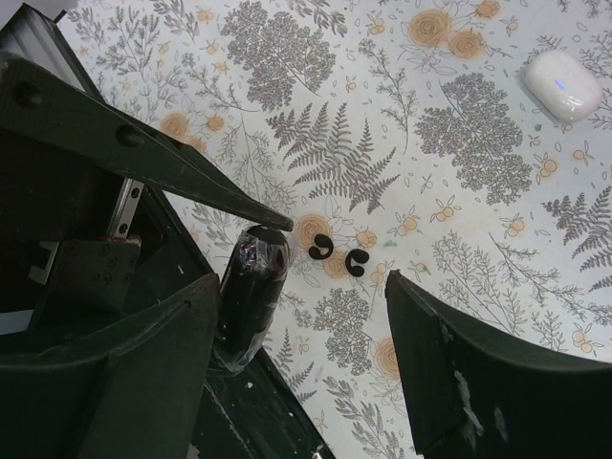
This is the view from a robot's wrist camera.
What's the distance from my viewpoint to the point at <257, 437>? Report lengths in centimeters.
38.8 cm
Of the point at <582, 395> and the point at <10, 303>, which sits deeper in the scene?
the point at <10, 303>
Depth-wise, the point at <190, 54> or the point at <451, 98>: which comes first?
the point at <451, 98>
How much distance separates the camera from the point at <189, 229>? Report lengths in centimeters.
43.0 cm
